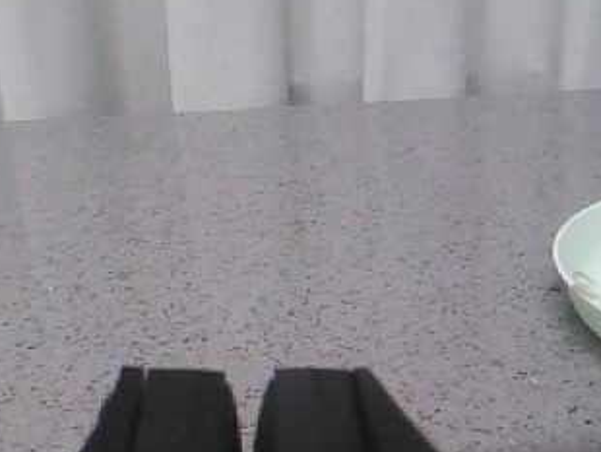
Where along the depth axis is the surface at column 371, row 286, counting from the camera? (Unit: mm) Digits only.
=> 404
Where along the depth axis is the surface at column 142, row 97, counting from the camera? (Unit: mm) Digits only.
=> 759
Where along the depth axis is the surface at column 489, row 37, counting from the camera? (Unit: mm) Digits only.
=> 743
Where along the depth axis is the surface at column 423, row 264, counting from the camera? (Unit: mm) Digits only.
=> 423
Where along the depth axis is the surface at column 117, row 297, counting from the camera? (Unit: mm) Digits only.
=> 410
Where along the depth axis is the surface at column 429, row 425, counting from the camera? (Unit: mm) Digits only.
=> 300
